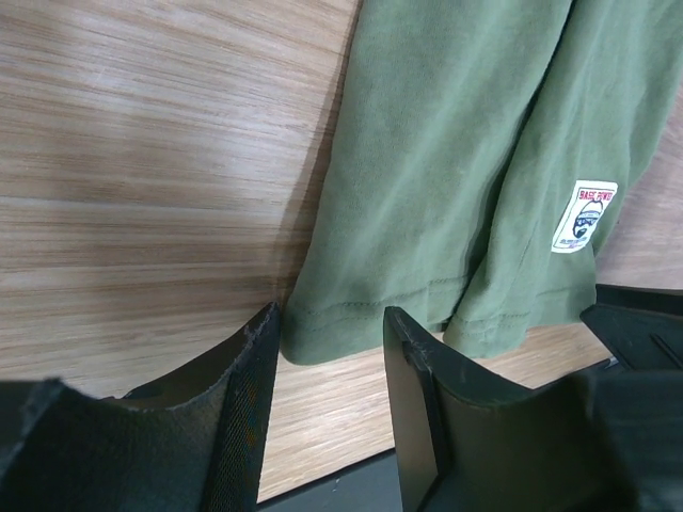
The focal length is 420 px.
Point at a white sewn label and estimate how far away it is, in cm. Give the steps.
Position in the image: (591, 196)
Endpoints: (568, 252), (598, 181)
Apparent span = sqrt((598 - 568)^2 + (252 - 181)^2) = 77 px
True span: about 4.1 cm
Depth = focal length * true span / apparent span = 420 * 4.1 / 77 = 22.4 cm
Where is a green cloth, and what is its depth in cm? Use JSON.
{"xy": [482, 106], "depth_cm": 15.7}
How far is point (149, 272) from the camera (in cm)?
11.8
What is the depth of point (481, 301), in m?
0.19
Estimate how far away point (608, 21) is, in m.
0.17
